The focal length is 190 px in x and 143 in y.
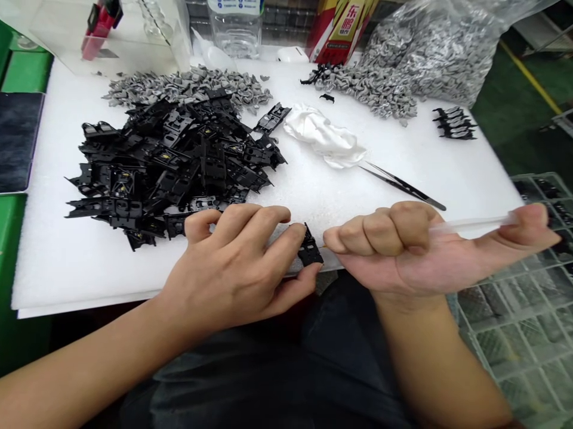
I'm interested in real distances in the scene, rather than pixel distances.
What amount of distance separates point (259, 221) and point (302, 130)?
0.167 meters

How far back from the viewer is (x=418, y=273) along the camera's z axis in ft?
0.486

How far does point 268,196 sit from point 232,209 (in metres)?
0.083

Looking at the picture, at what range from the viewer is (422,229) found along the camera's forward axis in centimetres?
13.2

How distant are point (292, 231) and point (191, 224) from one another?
0.080m

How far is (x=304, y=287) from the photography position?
0.166 m

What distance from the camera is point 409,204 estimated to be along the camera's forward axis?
0.441 ft

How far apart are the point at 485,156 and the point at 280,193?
1.042ft

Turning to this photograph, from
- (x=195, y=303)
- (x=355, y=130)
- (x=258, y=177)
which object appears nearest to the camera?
(x=195, y=303)

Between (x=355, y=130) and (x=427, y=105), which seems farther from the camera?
(x=427, y=105)

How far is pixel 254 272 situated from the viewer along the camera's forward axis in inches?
5.08

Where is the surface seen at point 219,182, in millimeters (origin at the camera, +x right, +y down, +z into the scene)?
(-61, -39, 168)

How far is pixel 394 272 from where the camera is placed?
16.2cm

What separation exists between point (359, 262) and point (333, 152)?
0.165 metres

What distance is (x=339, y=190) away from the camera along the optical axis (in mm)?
234

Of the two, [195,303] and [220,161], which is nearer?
[195,303]

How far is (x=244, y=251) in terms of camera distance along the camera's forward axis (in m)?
0.134

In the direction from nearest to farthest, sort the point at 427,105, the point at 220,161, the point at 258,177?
the point at 220,161 < the point at 258,177 < the point at 427,105

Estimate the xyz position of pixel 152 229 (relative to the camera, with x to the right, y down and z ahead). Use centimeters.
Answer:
(-12.2, 1.8, 16.6)

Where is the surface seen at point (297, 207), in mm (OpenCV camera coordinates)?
(12, -11, 215)

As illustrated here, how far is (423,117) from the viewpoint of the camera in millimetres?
296

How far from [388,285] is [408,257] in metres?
0.038

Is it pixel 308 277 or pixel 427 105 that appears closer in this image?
pixel 308 277
